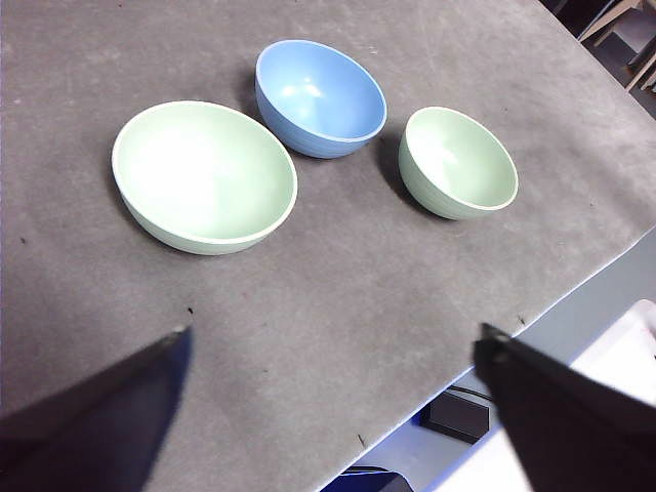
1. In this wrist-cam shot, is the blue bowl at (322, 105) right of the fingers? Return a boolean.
false
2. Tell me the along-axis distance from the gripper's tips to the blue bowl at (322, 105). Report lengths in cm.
About 42.5 centimeters.
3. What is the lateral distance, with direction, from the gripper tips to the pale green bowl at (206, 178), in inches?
Best guess: 4.4 inches left.
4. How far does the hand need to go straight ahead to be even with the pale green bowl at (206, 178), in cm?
28.7 centimeters forward.
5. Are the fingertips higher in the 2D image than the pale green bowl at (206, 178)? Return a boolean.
False.
